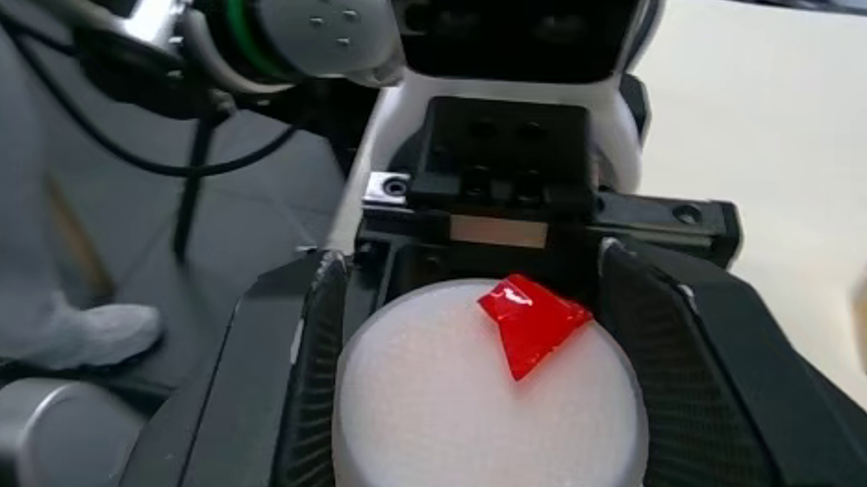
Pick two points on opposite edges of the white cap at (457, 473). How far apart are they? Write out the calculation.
True size: about 3.4 cm
Edge pixels: (336, 473), (643, 473)
Size in pixels = 643 - 336 = 307 px
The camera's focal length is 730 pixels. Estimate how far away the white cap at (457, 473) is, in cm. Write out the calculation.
Depth = focal length * true size / size in pixels = 730 * 3.4 / 307 = 8.1 cm
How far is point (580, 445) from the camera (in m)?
0.08
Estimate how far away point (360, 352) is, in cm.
9.0
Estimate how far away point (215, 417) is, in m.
0.06
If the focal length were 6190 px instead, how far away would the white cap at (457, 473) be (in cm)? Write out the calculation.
Depth = focal length * true size / size in pixels = 6190 * 3.4 / 307 = 68.6 cm
